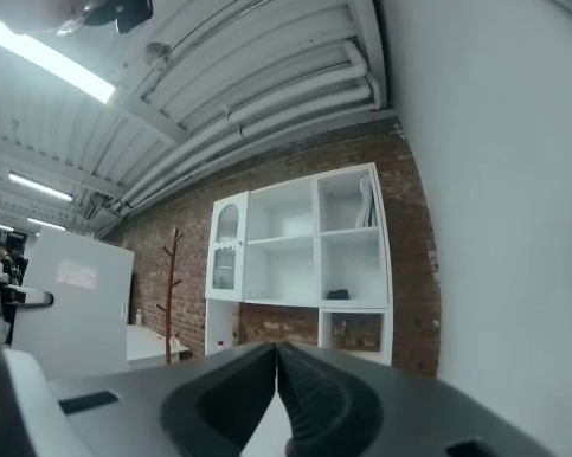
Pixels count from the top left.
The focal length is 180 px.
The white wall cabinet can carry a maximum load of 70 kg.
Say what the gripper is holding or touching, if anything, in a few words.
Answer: Nothing that can be seen
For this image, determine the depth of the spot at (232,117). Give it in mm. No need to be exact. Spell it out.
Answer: one thousand two hundred thirty-five millimetres
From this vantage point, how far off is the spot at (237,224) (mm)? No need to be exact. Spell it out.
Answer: one thousand thirty-nine millimetres
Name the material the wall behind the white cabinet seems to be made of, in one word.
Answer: Brick
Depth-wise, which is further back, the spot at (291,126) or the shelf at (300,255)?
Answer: the spot at (291,126)
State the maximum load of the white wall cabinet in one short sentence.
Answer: The white wall cabinet can carry up to 70 kg.
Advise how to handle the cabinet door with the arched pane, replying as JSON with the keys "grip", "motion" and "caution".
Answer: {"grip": "hold the door by its frame edge", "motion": "swing it slowly on its hinges", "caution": "avoid pressing on the pane"}
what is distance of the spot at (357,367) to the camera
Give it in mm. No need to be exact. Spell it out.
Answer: sixty-three millimetres
